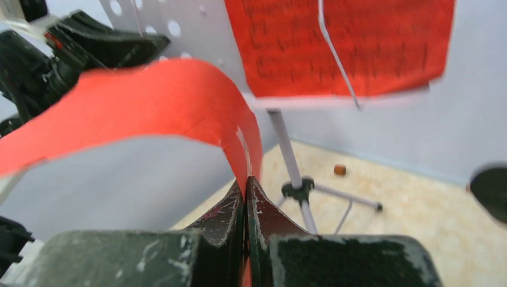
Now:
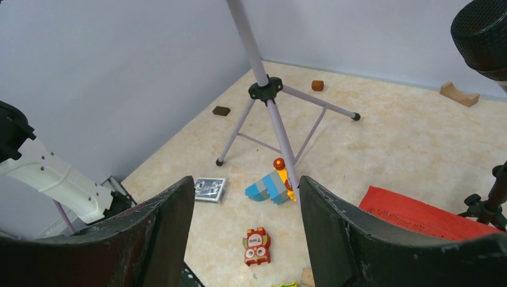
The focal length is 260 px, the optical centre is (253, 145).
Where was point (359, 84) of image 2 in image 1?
[382, 171]
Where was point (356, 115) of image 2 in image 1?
[379, 205]
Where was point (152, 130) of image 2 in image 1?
[178, 200]
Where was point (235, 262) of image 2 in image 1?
out of view
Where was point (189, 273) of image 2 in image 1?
out of view
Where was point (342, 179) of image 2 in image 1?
hidden
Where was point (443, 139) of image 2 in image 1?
[474, 242]
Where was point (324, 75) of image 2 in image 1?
[347, 158]
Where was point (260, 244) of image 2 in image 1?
out of view
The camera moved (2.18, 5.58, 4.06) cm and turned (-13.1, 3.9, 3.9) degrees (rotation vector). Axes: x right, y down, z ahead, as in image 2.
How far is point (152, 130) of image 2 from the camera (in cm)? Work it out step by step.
Same point in image 1: (178, 200)
Lens distortion: small
With the camera's turn undone = (178, 200) rotated by (13.1, -3.9, -3.9) degrees = (162, 146)
Shift in y = 146 - 130 = 16 px
Pixels from centre = 146 - 145 = 1 px
Depth = (focal length × move down - pixels from centre × move ahead) / shift = (260 × 5.58 - 1 × 4.06) / 16 = (1450.8 - 4.06) / 16 = 1446.74 / 16 = 90.4 cm
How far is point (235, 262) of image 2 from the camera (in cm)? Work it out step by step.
Same point in image 1: out of view, so can't triangulate
Estimated depth ≈ 52.4 cm
